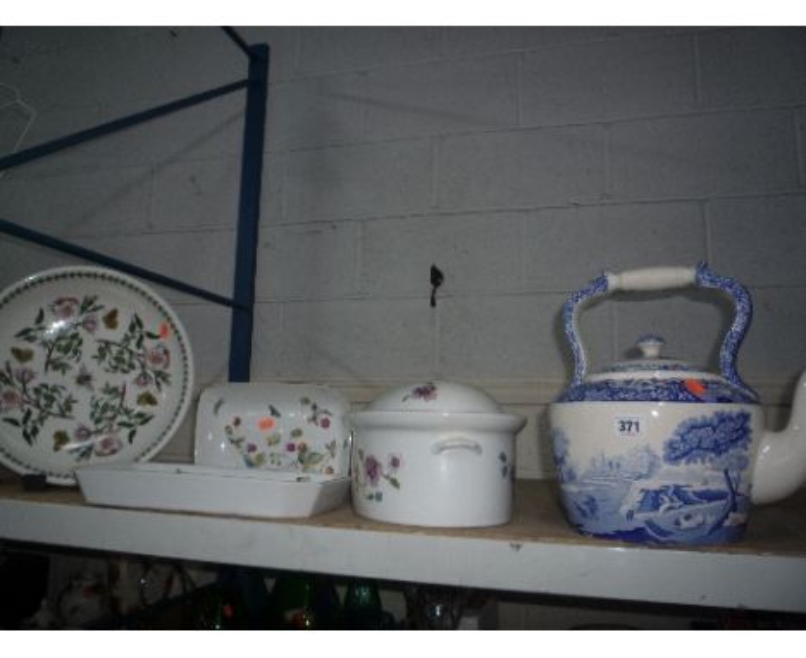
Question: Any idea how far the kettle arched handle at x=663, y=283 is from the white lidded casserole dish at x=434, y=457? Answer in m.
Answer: 0.383 meters

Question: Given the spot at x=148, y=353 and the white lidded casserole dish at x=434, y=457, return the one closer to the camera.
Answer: the white lidded casserole dish at x=434, y=457

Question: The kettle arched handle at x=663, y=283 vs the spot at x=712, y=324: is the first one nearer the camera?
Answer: yep

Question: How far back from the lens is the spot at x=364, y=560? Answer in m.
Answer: 0.924 meters

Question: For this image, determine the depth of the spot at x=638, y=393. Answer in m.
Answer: 0.888 meters

